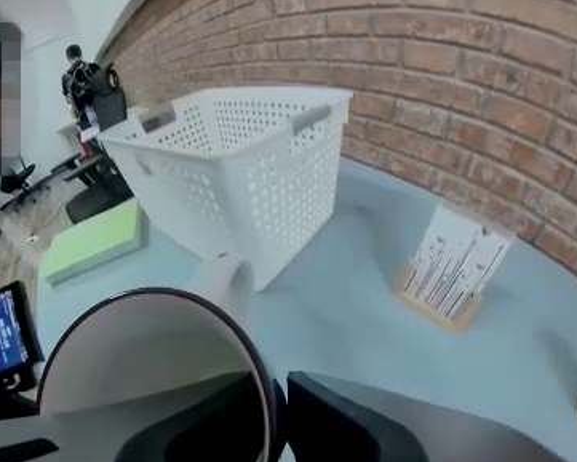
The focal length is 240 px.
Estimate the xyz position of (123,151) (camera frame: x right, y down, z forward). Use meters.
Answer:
(-0.228, -0.116, 0.292)

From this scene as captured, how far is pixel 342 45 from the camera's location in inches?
18.73

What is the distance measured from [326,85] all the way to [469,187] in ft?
1.329

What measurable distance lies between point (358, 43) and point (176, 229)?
52.7 centimetres

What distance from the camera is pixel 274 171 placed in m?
0.243

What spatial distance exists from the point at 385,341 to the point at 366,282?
0.091 meters

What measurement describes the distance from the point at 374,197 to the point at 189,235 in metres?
0.363

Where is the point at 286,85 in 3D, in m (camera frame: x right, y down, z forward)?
(-0.002, -0.425, 0.656)

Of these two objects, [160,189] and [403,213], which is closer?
[160,189]

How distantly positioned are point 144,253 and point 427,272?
46.1 cm

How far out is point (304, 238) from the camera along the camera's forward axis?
0.377 metres

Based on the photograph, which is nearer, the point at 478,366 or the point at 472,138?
the point at 478,366

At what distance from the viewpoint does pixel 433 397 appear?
20.8 cm

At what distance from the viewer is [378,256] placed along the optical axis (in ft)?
1.199

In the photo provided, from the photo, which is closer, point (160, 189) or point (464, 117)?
point (160, 189)

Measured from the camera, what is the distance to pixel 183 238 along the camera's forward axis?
1.255ft

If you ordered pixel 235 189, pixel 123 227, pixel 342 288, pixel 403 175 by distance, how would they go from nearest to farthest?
pixel 235 189
pixel 342 288
pixel 123 227
pixel 403 175

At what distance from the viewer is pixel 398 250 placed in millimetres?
373

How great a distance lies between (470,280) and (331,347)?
18.1 centimetres

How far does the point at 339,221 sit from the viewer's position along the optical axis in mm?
435

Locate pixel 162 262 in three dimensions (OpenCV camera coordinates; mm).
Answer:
(-219, 53, 385)

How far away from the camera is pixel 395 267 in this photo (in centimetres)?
34.7

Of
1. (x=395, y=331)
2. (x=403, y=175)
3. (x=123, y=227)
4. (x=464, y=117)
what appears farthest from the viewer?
(x=403, y=175)
